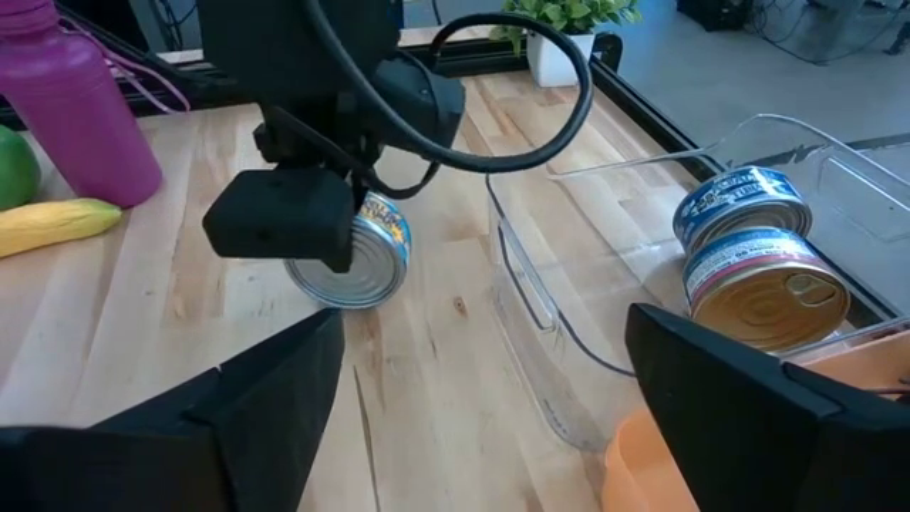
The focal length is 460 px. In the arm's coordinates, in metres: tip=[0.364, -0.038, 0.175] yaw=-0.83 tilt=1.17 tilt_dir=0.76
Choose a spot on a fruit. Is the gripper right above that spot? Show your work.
Fruit: pixel (39, 225)
Spot straight below the gripper: below the picture
Gap right in the picture ≈ -0.352 m
Gap up in the picture ≈ 0.216 m
Picture right, in the arm's axes = (cos(yaw), sin(yaw)) = (cos(-0.83), sin(-0.83)) = (0.675, -0.738)
Picture up, in the arm's axes = (-sin(yaw), cos(yaw)) = (0.738, 0.675)
Move = gap right × picture right + gap up × picture up = -0.352 × (0.675, -0.738) + 0.216 × (0.738, 0.675) = (-0.078, 0.406) m
New position = tip + move = (0.364, -0.038) + (-0.078, 0.406) = (0.286, 0.368) m
Length of the move = √((-0.078)² + 0.406²) = 0.413 m
Lined up (within 0.02 m)? 0.413 ≥ 0.02, so no
